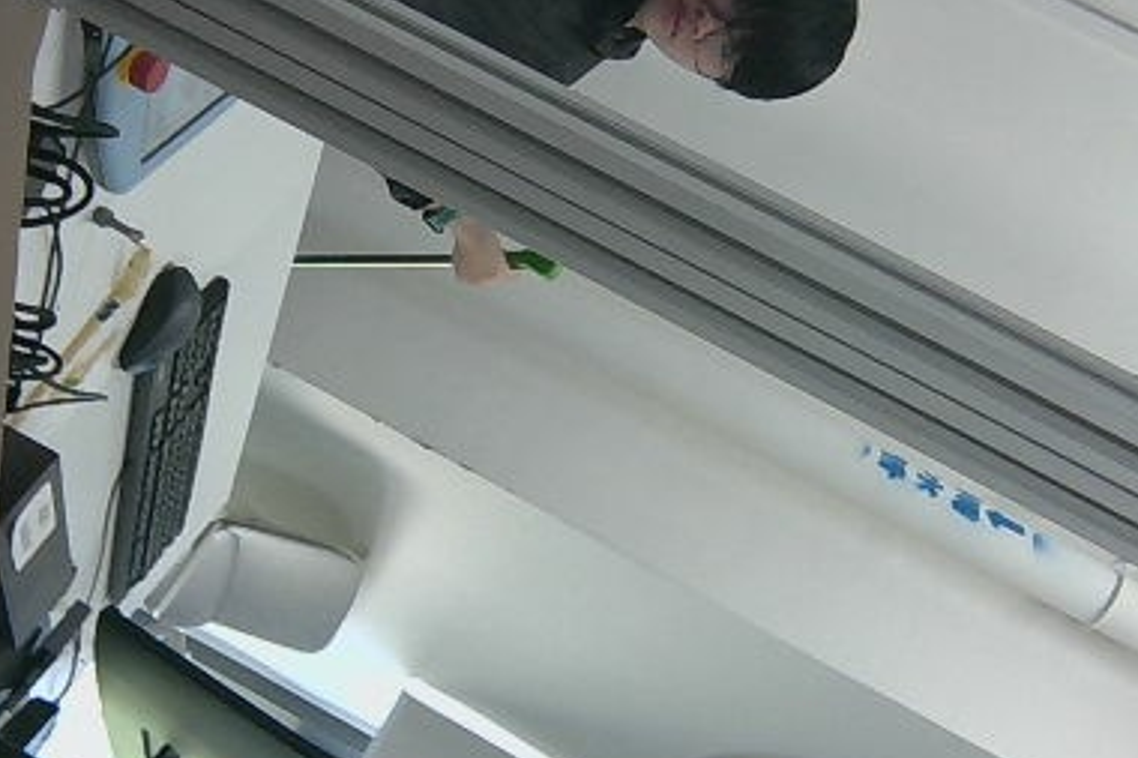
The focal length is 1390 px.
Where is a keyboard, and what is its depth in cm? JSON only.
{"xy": [175, 387], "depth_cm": 137.7}
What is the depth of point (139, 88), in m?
0.910
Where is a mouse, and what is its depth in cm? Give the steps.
Location: (169, 313)
Edges: (138, 373), (187, 274)
Size in pixels = sqrt((187 - 138)^2 + (373 - 274)^2) = 110 px
Physical size ≈ 10.3 cm
Distance = focal length * physical size / size in pixels = 1390 * 10.3 / 110 = 130.2 cm
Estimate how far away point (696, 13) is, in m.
1.672
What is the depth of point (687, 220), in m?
0.532
